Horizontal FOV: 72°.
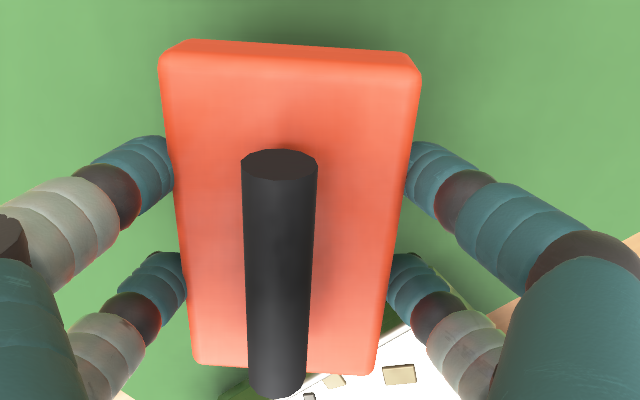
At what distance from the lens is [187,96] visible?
0.325 ft

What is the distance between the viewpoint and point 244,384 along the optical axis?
226 mm

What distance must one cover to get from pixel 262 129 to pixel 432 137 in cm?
7.9

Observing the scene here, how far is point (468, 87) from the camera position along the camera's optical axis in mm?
150

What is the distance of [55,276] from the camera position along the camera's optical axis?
0.252 feet

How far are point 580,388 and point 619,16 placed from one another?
134mm

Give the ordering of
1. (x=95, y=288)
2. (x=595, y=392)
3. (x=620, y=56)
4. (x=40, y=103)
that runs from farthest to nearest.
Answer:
1. (x=95, y=288)
2. (x=40, y=103)
3. (x=620, y=56)
4. (x=595, y=392)

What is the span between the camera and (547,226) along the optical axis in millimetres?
80

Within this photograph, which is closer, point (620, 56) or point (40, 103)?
point (620, 56)

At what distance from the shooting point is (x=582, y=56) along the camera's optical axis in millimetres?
142

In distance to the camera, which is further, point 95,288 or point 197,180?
point 95,288

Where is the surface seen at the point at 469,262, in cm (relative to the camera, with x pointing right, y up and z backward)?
(6.3, -2.6, -18.4)

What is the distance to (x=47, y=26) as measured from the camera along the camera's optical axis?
0.149 meters

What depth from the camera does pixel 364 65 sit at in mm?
96

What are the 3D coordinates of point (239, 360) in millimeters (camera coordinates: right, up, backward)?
(-26, -51, -140)

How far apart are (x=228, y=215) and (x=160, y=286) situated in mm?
28

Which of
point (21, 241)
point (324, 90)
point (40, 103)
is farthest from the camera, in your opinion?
point (40, 103)

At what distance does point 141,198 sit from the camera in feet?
0.329

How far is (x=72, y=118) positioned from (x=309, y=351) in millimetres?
122

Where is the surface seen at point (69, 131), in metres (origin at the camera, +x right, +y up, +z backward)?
(-0.095, 0.026, -0.168)

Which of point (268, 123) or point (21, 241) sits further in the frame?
point (268, 123)

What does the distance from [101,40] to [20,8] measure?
0.090 ft

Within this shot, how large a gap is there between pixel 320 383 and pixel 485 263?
0.481 ft
